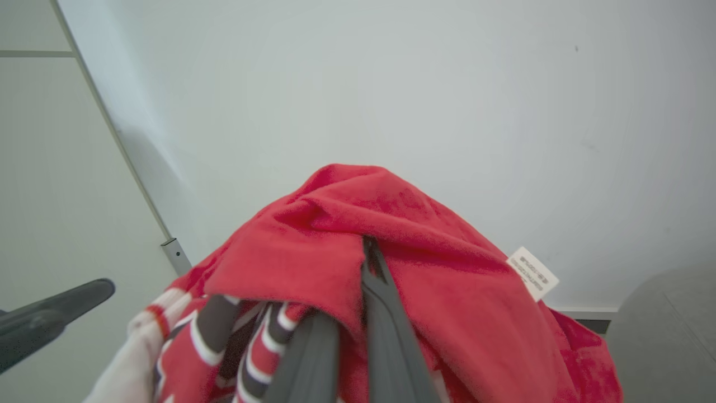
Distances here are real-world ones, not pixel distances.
Query: Can you measure point (272, 109) to point (166, 16)? Round it.
Result: 35 centimetres.
Query: Of point (272, 109) and point (448, 65), which is a longer way from the camera?
Result: Point (272, 109).
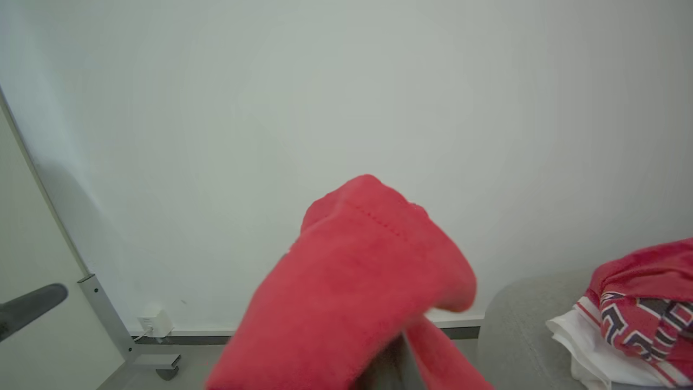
Query: Can you measure point (180, 124) to point (226, 335)? Round it.
Result: 66 centimetres.
Query: Of point (523, 230) and point (115, 177), which is a longer way from the camera?
Result: Point (115, 177).
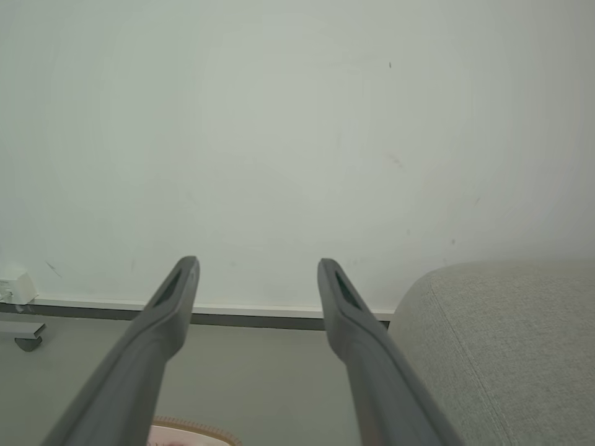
Query: Can you measure point (542, 422) to point (471, 21)? Round it.
Result: 55 centimetres.
Query: Of point (542, 422) and point (37, 87), which is a longer way from the camera?
Result: Point (37, 87).
